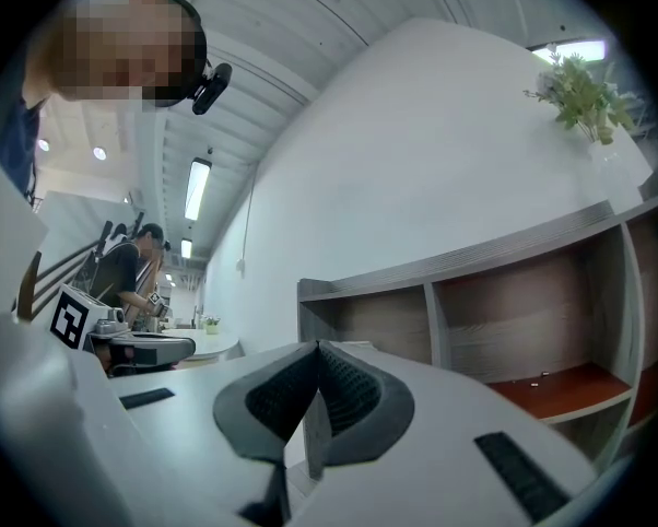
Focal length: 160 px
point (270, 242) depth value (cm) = 94.4
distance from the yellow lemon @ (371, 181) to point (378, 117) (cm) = No yellow lemon in view.
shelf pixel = (462, 272)
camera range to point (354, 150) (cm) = 55.3
